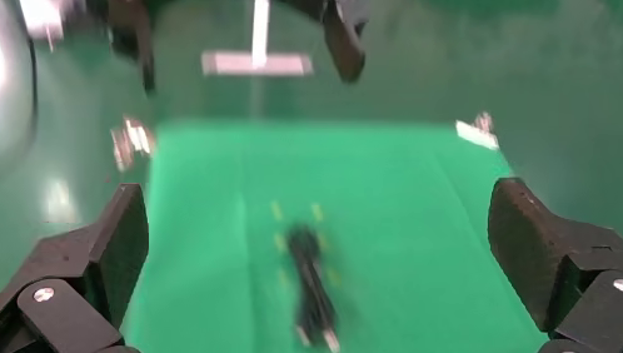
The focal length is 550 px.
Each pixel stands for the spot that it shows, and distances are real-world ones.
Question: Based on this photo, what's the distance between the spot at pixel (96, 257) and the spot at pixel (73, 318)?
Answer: Looks like 2.1cm.

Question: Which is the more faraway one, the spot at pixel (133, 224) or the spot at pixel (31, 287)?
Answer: The farther one is the spot at pixel (133, 224).

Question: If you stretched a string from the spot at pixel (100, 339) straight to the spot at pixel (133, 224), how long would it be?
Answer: Looks like 5.3cm.

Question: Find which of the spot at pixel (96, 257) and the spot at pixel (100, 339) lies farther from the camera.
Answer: The spot at pixel (96, 257) is more distant.

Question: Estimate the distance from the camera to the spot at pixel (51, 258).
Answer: Estimated at 11.0cm.

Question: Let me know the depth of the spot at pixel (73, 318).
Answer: Around 9.1cm.

